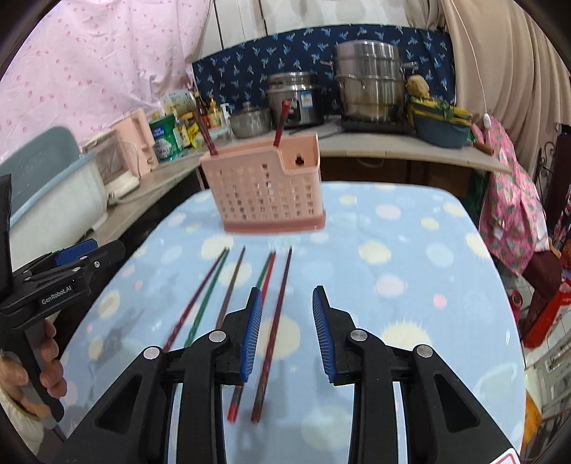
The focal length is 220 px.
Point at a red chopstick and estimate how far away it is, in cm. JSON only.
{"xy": [235, 405], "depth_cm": 16.6}
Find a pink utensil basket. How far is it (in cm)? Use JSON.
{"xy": [266, 189], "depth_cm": 32.8}
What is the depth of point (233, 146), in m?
0.354
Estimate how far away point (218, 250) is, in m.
0.364
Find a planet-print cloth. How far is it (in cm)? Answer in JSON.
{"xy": [399, 256], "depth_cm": 28.4}
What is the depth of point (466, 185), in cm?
61.6
